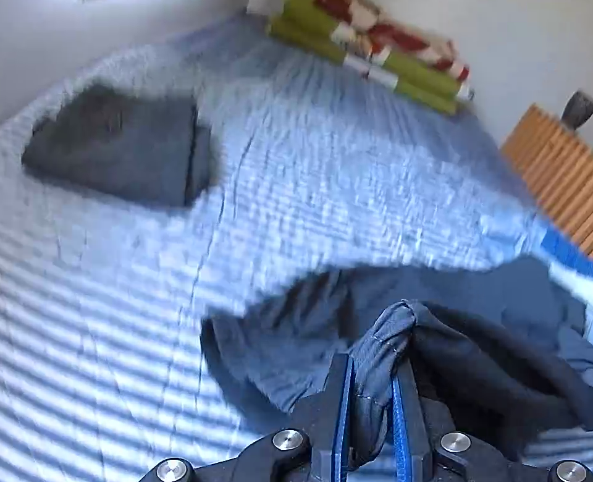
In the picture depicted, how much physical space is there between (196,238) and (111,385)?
8.11 inches

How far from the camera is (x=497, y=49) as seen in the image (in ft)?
4.929

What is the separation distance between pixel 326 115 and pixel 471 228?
41.5 centimetres

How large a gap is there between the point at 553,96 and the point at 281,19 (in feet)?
4.535

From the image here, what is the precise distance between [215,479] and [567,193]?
1313 millimetres

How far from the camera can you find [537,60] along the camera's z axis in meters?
1.455

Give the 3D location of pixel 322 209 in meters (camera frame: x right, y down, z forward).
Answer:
(0.039, -0.048, 0.578)

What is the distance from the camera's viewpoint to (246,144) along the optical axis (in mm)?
639

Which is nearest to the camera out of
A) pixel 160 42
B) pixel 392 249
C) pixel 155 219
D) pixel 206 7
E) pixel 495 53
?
pixel 155 219

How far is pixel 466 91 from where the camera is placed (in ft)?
4.407

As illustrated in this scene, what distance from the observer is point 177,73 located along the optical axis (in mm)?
775

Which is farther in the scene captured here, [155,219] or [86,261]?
[155,219]

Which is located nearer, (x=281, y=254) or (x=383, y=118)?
(x=281, y=254)

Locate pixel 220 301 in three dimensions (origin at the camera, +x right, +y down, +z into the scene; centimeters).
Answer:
(-8.1, 6.2, 39.3)

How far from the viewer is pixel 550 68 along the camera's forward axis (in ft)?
4.750

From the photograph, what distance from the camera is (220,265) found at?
16.92 inches

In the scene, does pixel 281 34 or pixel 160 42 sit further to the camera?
pixel 281 34

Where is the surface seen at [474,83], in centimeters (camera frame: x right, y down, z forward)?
(84.9, -80.8, 163.7)

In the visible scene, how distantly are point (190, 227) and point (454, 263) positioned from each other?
0.421m

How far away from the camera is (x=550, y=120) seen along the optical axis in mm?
1180

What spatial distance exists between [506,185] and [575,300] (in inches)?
24.65

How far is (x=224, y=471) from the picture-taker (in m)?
0.071

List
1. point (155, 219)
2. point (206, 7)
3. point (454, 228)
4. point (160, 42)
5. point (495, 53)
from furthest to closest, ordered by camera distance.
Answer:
1. point (495, 53)
2. point (206, 7)
3. point (160, 42)
4. point (454, 228)
5. point (155, 219)
